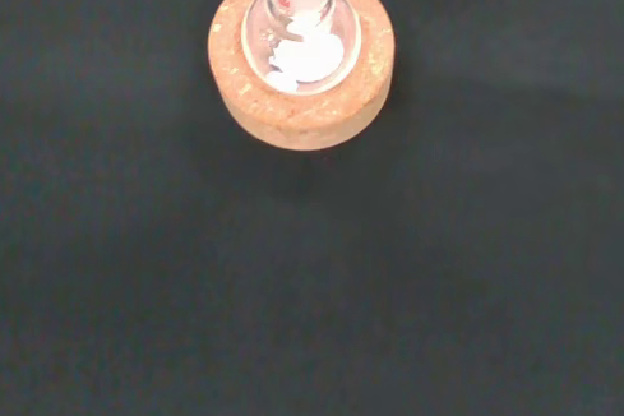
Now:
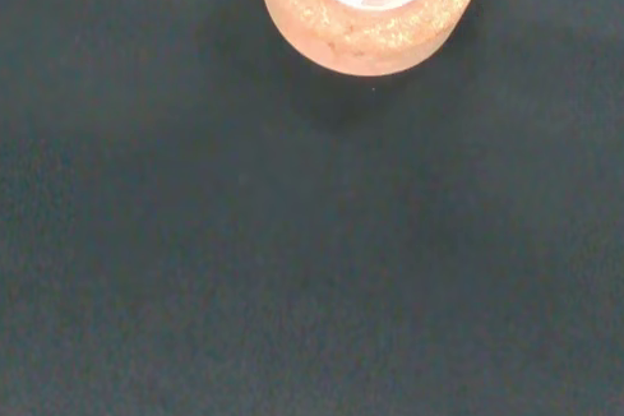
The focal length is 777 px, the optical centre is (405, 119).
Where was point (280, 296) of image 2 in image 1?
[266, 346]
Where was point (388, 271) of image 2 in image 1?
[356, 310]
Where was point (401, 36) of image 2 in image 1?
[334, 112]
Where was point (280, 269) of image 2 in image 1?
[263, 323]
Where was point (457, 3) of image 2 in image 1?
[378, 77]
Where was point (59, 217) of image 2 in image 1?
[75, 307]
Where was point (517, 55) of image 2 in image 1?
[443, 110]
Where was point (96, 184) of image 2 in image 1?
[102, 275]
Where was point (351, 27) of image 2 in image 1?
[292, 111]
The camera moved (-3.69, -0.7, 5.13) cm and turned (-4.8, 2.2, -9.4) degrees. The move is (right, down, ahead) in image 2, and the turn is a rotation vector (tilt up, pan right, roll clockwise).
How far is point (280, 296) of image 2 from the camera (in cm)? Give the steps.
Match in image 1: (266, 346)
Lens distortion: small
With the camera's turn undone = (266, 346) rotated by (4.8, -2.2, 9.4) degrees = (208, 251)
Disparity in x = 208 − 280 = -72 px
Pixels from centre = 208 − 405 = -197 px
Depth = (focal length × move right − pixels from centre × move ahead) / disparity = (777 × (-3.69) − (-197) × 5.13) / (-72) = (-2867.13 − (-1010.61)) / (-72) = -1856.52 / (-72) = 25.8 cm
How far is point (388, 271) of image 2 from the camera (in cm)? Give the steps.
Match in image 1: (356, 310)
Lens distortion: small
With the camera's turn undone = (356, 310) rotated by (4.8, -2.2, 9.4) degrees = (302, 230)
Disparity in x = 302 − 388 = -86 px
Pixels from centre = 302 − 405 = -103 px
Depth = (focal length × move right − pixels from centre × move ahead) / disparity = (777 × (-3.69) − (-103) × 5.13) / (-86) = (-2867.13 − (-528.39)) / (-86) = -2338.74 / (-86) = 27.2 cm
